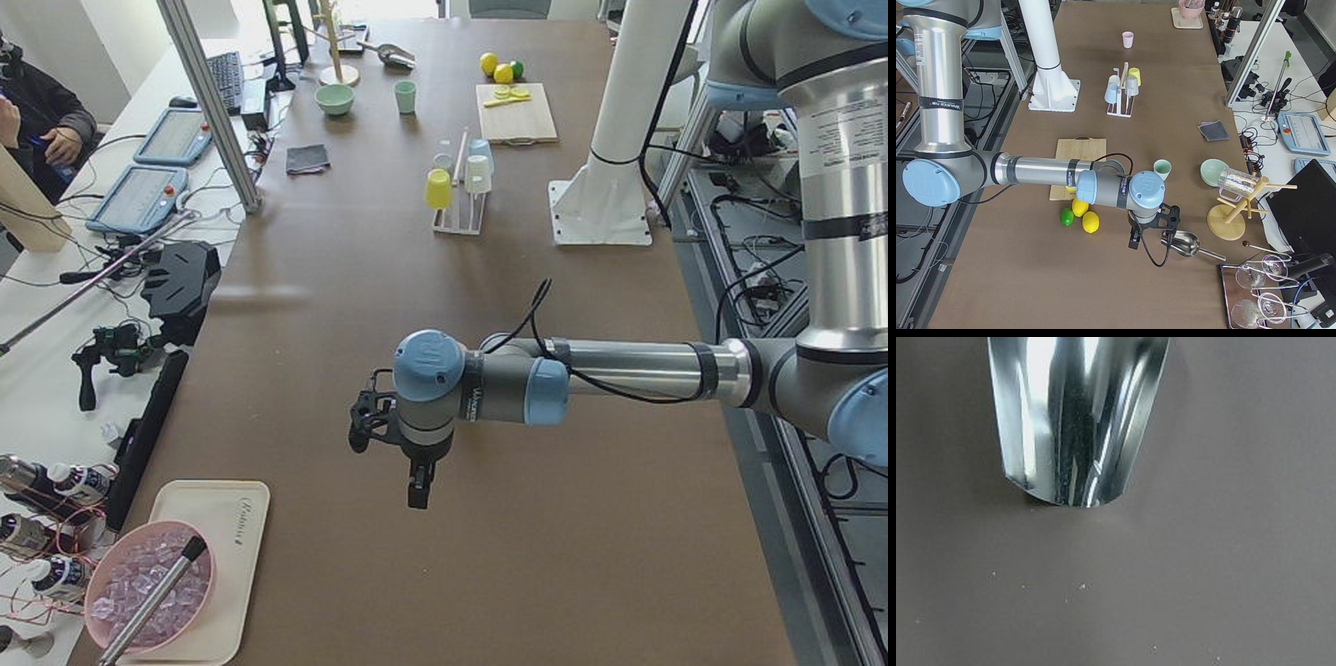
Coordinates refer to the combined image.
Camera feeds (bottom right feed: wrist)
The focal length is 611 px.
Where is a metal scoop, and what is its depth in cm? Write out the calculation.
Position in the image: (1077, 358)
Edges: (989, 359), (1166, 359)
Apparent span = 1166 - 989 = 177 px
Physical span ≈ 9.3 cm
Depth = focal length · physical span / apparent span = 611 · 9.3 / 177 = 32.1 cm
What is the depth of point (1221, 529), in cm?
34.8
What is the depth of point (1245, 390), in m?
0.345
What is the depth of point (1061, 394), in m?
0.330
